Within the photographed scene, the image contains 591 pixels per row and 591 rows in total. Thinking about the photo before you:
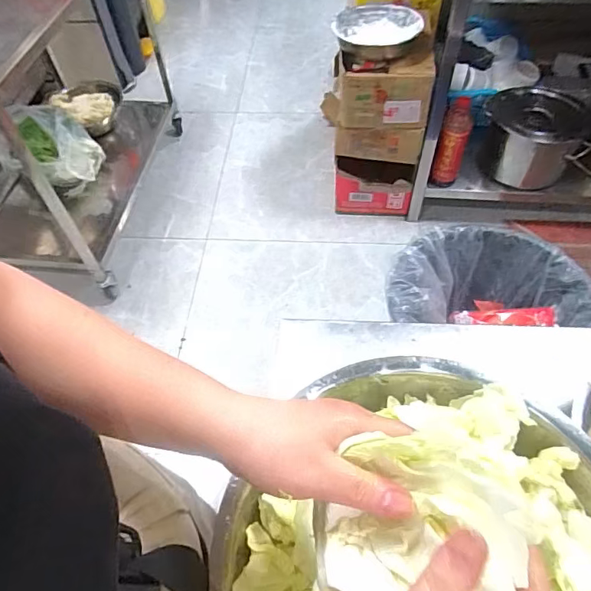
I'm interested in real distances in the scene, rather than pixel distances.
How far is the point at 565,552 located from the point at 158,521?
1.083 feet

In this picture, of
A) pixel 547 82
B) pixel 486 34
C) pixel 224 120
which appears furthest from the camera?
pixel 224 120

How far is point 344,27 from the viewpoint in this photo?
146.5 cm

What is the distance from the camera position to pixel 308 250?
1.740m

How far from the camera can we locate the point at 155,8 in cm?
245.4

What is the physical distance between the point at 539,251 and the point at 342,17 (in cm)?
93.7

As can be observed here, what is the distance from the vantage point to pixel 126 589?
268mm

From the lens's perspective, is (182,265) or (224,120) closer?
(182,265)

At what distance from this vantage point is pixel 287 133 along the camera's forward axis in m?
2.134

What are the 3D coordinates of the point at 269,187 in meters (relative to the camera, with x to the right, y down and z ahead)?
(-0.109, -0.447, 1.956)

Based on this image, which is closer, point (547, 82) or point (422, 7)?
point (422, 7)

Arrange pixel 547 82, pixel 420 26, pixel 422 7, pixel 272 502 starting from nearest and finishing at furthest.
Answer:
1. pixel 272 502
2. pixel 420 26
3. pixel 422 7
4. pixel 547 82

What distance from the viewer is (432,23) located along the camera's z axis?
157.4cm

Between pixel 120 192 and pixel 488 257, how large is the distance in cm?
169.6

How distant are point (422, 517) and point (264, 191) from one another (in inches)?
70.26

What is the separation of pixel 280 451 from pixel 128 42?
2.592 meters

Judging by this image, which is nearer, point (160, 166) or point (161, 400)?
point (161, 400)

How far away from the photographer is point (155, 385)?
29.4 centimetres

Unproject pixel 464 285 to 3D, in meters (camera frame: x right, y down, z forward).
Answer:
(0.427, -0.024, 1.197)

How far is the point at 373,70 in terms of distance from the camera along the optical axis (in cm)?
139.8

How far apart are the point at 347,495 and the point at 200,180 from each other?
6.122ft

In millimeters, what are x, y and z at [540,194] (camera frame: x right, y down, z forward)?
(862, -354, 1663)

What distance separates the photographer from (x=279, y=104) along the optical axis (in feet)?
7.291
